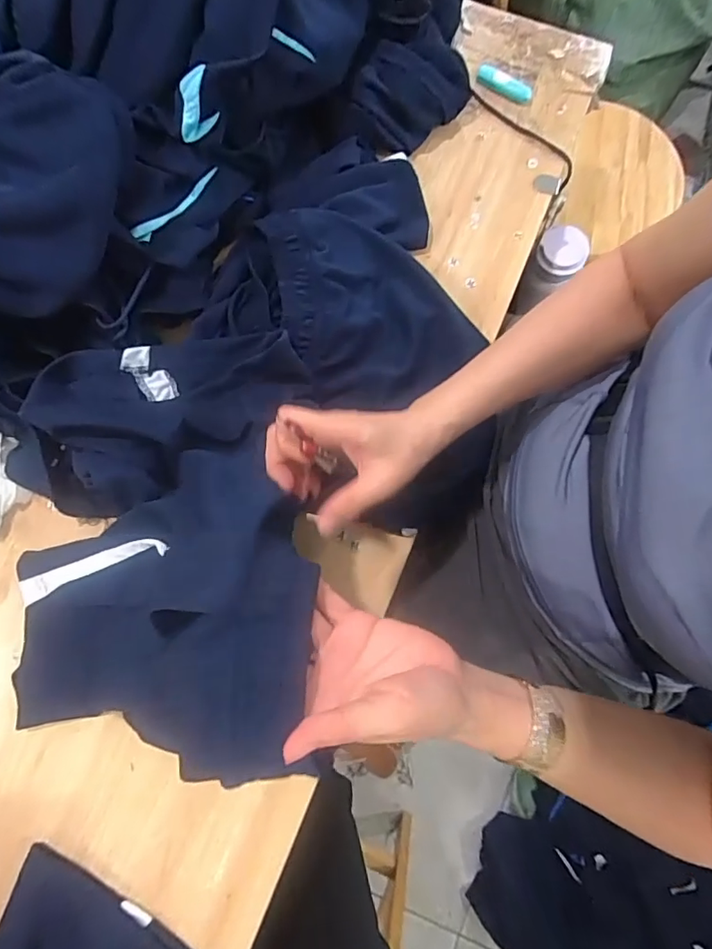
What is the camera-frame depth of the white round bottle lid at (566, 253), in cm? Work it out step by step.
Opposite edges: (562, 224), (562, 281)
True size parallel to the image plane ≈ 7.4 cm
Size in pixels = 281 − 224 = 57 px
Focal length ≈ 500 px
Depth = focal length × true size / size in pixels = 500 × 7.4 / 57 = 64.9 cm
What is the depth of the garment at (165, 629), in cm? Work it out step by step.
Opposite edges: (191, 449), (191, 781)
True size parallel to the image plane ≈ 25.7 cm
Size in pixels = 781 − 449 = 332 px
Depth = focal length × true size / size in pixels = 500 × 25.7 / 332 = 38.7 cm
